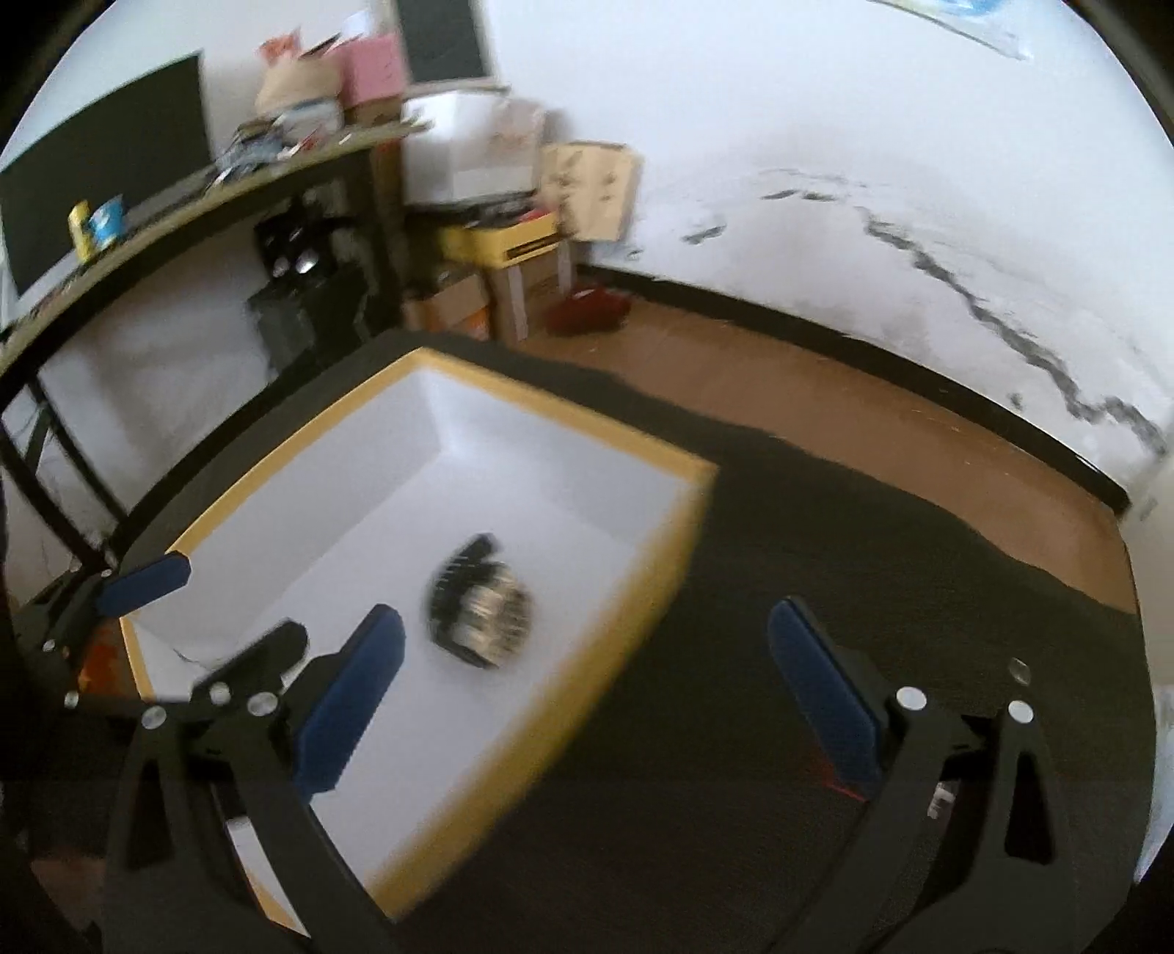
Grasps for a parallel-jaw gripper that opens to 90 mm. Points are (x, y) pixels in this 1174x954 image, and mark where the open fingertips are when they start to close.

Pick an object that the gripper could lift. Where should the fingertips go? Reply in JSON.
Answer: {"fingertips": [[440, 561], [538, 617]]}

